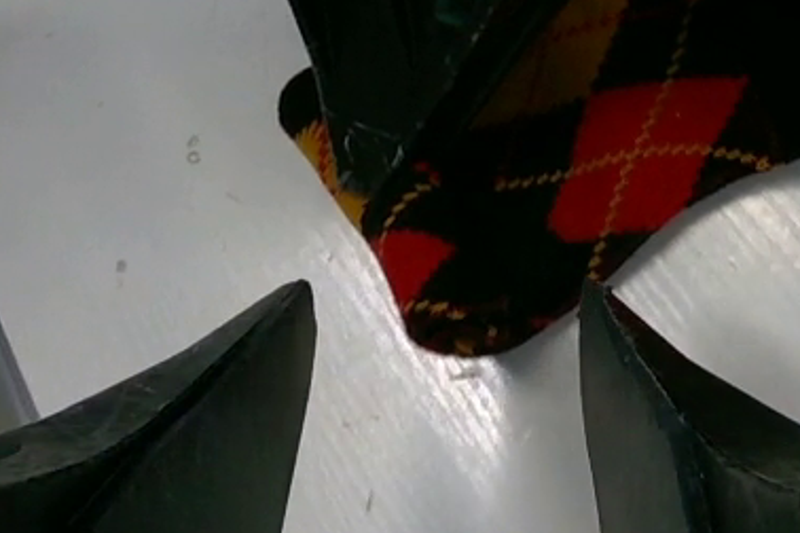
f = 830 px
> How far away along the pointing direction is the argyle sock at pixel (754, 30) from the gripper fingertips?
Approximately 2.7 inches.
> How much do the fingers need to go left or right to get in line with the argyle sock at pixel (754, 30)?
2.7 inches to the right.
